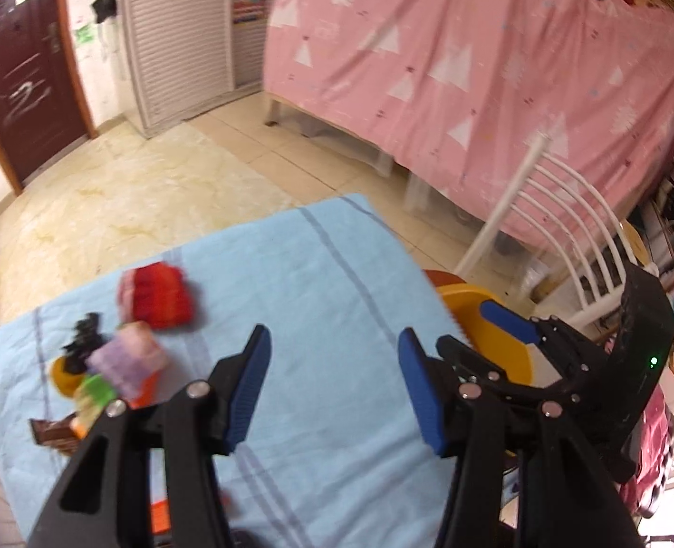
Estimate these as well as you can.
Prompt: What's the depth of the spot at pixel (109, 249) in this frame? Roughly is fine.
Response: Approx. 110 centimetres

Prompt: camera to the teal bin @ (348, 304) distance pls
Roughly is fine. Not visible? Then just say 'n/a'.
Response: n/a

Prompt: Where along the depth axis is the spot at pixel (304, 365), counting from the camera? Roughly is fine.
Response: Approx. 24 centimetres

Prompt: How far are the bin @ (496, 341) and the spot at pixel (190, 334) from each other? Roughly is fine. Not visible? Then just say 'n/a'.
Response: Approx. 48 centimetres

